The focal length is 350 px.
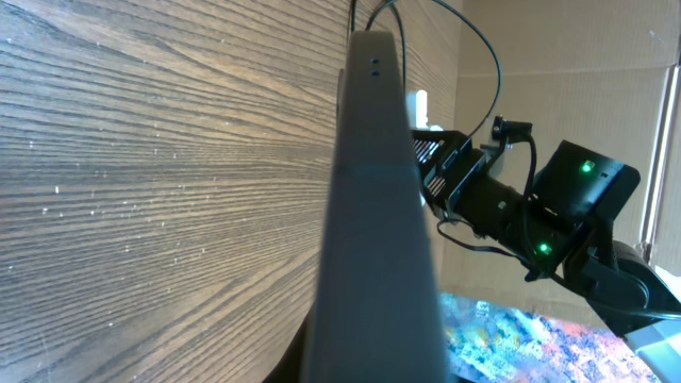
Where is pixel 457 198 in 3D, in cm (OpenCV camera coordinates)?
(12.3, 0.7, 36.7)

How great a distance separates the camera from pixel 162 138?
207 millimetres

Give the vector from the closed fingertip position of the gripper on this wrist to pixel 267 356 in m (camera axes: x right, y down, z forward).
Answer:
(-0.067, 0.119, 0.223)

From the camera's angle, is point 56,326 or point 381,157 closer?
point 381,157

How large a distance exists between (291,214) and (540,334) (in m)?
0.867

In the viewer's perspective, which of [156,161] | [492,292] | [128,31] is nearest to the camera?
[128,31]

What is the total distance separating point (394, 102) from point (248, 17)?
0.223m

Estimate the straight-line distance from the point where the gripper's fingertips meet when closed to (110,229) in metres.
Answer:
0.155

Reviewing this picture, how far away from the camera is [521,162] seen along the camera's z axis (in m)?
0.869

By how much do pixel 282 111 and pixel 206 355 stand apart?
0.671 ft

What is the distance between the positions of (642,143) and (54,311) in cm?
101.0

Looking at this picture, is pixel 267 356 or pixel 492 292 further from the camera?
pixel 492 292

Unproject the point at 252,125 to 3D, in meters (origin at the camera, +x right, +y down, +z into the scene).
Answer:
(-0.070, -0.053, 0.273)

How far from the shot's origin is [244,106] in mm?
264

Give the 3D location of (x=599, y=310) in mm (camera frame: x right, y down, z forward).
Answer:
(235, 108, 312)

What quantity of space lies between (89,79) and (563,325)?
1.053 m

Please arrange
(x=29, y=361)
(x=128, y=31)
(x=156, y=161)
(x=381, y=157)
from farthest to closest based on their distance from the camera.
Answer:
(x=156, y=161)
(x=128, y=31)
(x=29, y=361)
(x=381, y=157)

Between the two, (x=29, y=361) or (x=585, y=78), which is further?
(x=585, y=78)

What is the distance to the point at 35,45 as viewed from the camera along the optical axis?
0.495ft

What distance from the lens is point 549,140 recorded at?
2.741 feet

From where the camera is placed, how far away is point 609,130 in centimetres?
78.0

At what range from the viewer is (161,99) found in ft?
0.669

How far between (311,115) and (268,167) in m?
0.079

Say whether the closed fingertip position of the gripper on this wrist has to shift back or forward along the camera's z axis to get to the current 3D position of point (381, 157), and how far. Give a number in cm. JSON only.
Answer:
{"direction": "back", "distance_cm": 2.7}

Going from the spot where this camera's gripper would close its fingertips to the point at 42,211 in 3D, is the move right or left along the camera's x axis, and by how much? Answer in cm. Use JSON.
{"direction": "left", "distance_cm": 13.8}

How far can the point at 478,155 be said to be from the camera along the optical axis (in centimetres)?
36.4

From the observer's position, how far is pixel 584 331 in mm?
847
